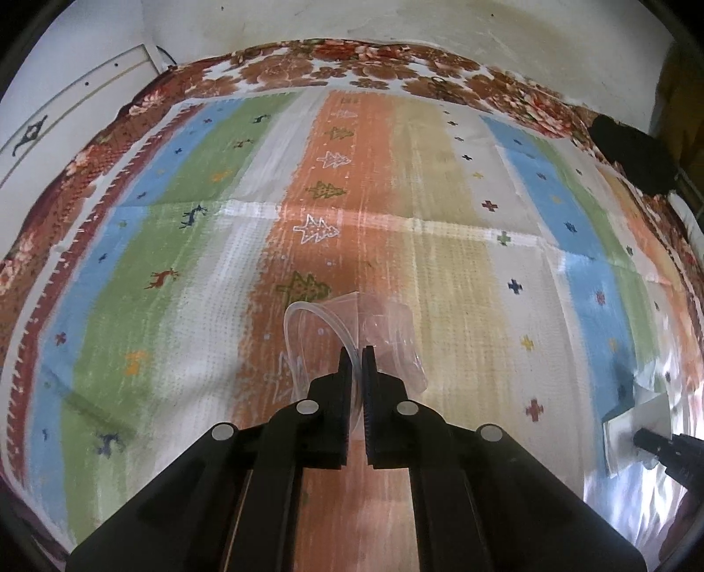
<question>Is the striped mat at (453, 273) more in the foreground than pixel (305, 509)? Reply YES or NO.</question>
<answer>NO</answer>
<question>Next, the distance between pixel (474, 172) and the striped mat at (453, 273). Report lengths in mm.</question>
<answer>Around 188 millimeters, point to point.</answer>
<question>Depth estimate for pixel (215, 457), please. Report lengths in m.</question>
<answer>That's 0.049 meters.</answer>
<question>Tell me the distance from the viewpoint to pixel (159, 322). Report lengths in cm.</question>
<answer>Its depth is about 18.8 centimeters.</answer>
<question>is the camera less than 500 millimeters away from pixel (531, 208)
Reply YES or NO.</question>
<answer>YES</answer>
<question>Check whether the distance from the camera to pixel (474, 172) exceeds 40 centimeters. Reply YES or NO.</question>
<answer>NO</answer>
